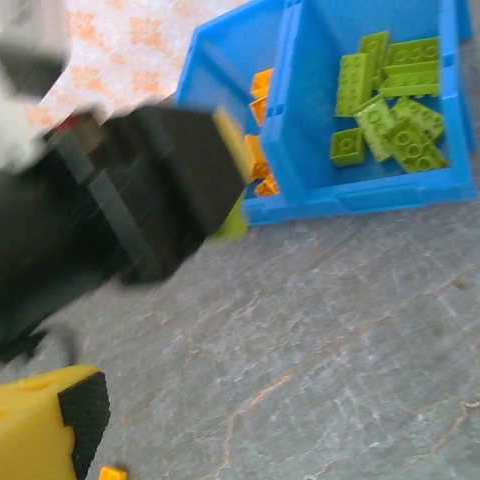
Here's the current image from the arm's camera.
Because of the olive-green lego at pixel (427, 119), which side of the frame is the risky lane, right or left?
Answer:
right
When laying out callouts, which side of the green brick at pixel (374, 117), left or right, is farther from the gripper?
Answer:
right
